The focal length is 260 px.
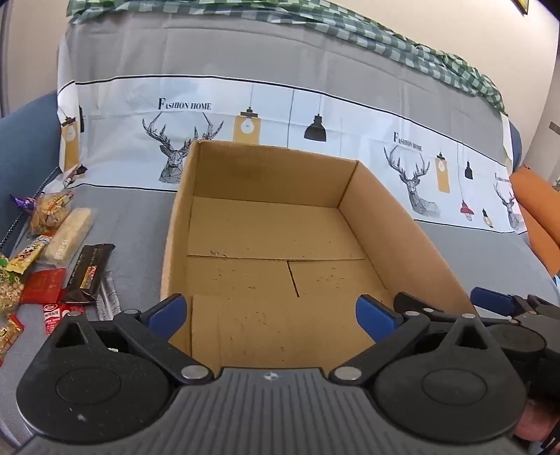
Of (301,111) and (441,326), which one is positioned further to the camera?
(301,111)

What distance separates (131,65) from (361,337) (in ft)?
2.228

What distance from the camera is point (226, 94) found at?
52.7 cm

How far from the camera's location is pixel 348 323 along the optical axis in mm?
288

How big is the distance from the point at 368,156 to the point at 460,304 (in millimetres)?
496

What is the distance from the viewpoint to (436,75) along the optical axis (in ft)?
1.986

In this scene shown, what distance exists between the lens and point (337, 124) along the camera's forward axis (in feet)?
1.961

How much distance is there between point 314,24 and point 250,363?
0.695 meters

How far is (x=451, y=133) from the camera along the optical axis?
2.251ft

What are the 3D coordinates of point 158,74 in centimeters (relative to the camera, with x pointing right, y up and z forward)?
(-26.0, 36.3, 46.9)

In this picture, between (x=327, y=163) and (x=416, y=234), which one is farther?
(x=327, y=163)

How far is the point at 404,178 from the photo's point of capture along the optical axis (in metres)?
0.649

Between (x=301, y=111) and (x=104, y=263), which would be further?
(x=301, y=111)

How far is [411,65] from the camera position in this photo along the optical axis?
0.581 m

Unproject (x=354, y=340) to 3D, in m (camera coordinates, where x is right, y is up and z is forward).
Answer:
(0.092, -0.121, 0.270)

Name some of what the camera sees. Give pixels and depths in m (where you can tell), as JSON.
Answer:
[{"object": "orange cushion", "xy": [535, 209]}, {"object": "dark brown bar", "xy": [87, 275], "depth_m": 0.261}, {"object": "red packet", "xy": [43, 285]}, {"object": "pale cream bar", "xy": [70, 232], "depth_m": 0.292}, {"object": "empty open cardboard box", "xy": [269, 195], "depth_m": 0.439}]

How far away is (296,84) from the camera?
21.55 inches

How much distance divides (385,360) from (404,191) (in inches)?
26.64
